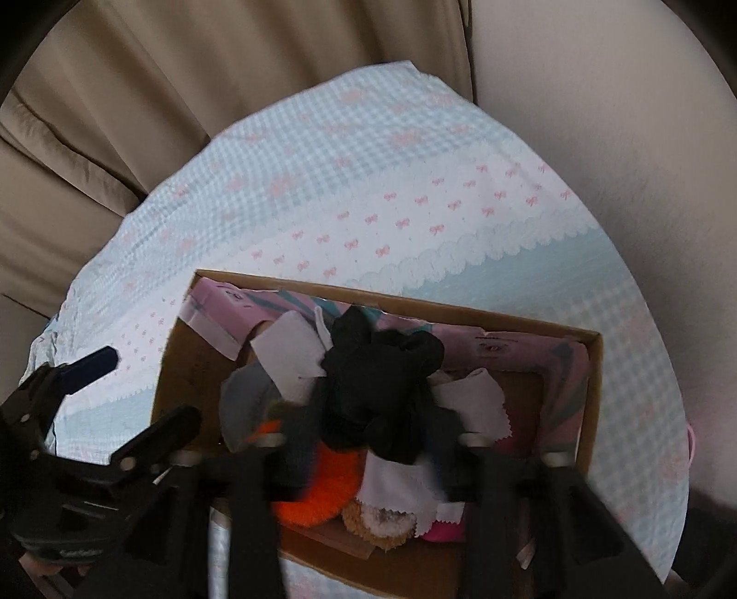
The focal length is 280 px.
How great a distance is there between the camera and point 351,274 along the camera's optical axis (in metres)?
0.278

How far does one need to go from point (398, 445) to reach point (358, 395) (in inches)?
1.10

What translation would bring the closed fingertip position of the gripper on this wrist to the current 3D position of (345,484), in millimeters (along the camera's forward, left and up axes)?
(7, 12, -59)

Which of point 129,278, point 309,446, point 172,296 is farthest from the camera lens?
point 129,278

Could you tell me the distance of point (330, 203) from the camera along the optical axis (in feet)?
1.062

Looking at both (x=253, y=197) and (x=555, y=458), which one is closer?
(x=555, y=458)

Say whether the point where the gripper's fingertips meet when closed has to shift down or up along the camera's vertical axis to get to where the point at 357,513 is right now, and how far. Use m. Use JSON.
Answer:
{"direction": "down", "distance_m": 0.081}

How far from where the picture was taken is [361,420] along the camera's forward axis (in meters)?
0.103

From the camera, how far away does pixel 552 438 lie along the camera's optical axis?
5.35 inches

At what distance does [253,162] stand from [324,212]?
0.204 metres

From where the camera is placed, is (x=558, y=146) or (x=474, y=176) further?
(x=558, y=146)

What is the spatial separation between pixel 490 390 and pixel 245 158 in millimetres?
489

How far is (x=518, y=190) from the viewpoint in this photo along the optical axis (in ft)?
0.876

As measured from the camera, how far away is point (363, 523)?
0.131m

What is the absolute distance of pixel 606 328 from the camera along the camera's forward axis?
0.194 meters

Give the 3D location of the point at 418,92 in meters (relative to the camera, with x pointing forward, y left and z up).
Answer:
(0.367, -0.089, 0.370)

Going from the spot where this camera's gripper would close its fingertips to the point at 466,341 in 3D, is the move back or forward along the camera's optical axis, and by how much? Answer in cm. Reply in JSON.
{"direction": "forward", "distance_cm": 3.4}

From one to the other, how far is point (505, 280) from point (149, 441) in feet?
0.919

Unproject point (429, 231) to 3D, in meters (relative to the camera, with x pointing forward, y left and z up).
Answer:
(0.278, -0.065, 0.083)

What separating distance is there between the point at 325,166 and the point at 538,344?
0.342 meters

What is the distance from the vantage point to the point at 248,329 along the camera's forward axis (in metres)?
0.268

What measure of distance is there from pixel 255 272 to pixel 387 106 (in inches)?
13.14

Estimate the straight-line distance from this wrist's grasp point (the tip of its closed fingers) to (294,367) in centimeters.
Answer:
8.9

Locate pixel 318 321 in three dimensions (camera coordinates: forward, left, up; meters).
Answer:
(0.197, 0.033, -0.006)

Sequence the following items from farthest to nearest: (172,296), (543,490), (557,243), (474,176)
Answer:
1. (172,296)
2. (474,176)
3. (557,243)
4. (543,490)

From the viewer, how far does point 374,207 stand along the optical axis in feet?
1.004

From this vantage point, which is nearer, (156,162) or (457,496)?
(457,496)
